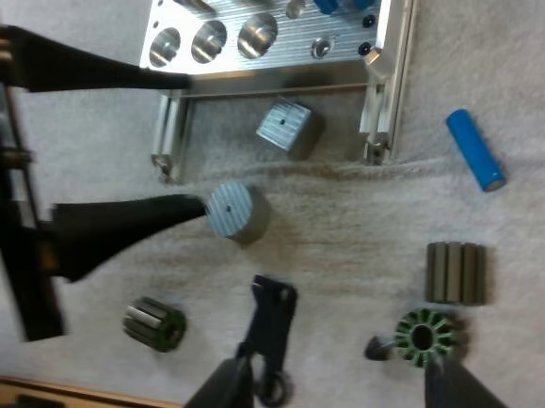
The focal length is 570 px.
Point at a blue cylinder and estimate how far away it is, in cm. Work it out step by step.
Location: (486, 169)
Edge pixels: (453, 112), (496, 188)
Size in pixels = √((496 - 453)² + (188 - 112)²) = 87 px
Actual size ≈ 6.6 cm
Depth = focal length × actual size / size in pixels = 570 × 6.6 / 87 = 43.2 cm
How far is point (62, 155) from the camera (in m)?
0.664
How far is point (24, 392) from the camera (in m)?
0.620
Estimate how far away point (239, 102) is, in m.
0.551
